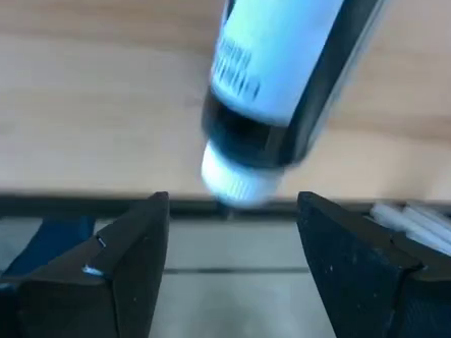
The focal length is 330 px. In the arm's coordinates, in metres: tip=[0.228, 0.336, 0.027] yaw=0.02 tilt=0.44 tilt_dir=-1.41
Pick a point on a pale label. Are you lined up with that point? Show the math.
Pale label: at (293, 68)
Spot straight below the gripper: (232, 149)
Gap right in the image ≈ 0.006 m
Gap up in the image ≈ 0.055 m
Image right, in the arm's axes = (cos(yaw), sin(yaw)) = (cos(0.02), sin(0.02)) = (1.000, 0.020)
Image up, in the arm's axes = (-sin(yaw), cos(yaw)) = (-0.020, 1.000)
Move = gap right × image right + gap up × image up = 0.006 × (1.000, 0.020) + 0.055 × (-0.020, 1.000) = (0.005, 0.055) m
Target = tip + move = (0.228, 0.336) + (0.005, 0.055) = (0.233, 0.391) m
Length of the move = √(0.005² + 0.055²) = 0.055 m
Lined up (within 0.02 m)? 0.055 ≥ 0.02, so no
